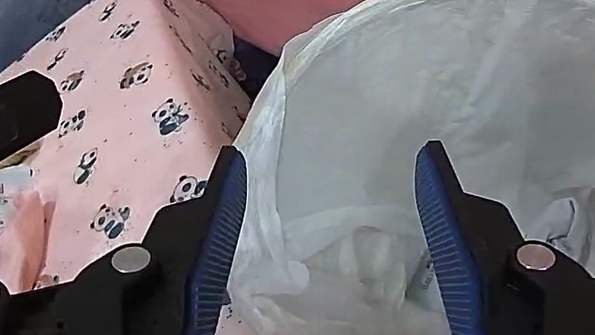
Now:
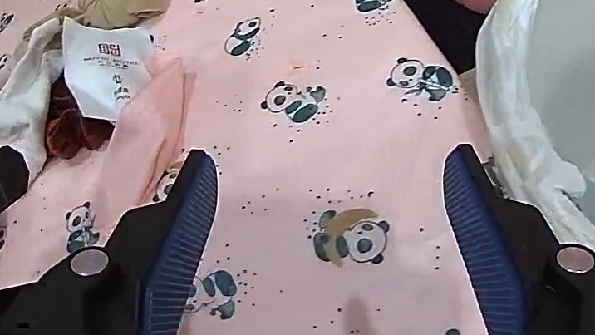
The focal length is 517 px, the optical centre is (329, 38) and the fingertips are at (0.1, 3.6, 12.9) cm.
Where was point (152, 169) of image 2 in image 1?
[21, 283]
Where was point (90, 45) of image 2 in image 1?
out of view
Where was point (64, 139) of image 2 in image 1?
out of view
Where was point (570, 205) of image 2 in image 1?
[271, 311]
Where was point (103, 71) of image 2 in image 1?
out of view
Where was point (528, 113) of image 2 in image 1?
[266, 219]
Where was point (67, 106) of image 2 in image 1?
out of view
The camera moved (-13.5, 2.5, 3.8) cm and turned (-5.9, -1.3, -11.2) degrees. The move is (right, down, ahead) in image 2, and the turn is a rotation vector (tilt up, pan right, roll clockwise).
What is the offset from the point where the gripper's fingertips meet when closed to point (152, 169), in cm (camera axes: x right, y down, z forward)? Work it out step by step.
Match in image 1: (21, 283)
Lens distortion: too large to triangulate
Estimated depth ≈ 26.1 cm
Right of the camera ≈ -9.6 cm
Down from the camera ≈ 7.0 cm
From the fingertips = (right, down, depth) − fingertips = (-9.6, 7.0, 26.1) − (0.1, 3.6, 12.9) = (-9.7, 3.4, 13.2) cm
Would the fingertips close on that exact spot? no
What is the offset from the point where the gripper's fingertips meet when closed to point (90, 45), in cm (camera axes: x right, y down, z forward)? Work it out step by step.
Match in image 1: out of view, so can't triangulate
Estimated depth ≈ 32.0 cm
Right of the camera ≈ -16.0 cm
Down from the camera ≈ 0.4 cm
From the fingertips = (right, down, depth) − fingertips = (-16.0, 0.4, 32.0) − (0.1, 3.6, 12.9) = (-16.1, -3.2, 19.1) cm
Would the fingertips close on that exact spot? no
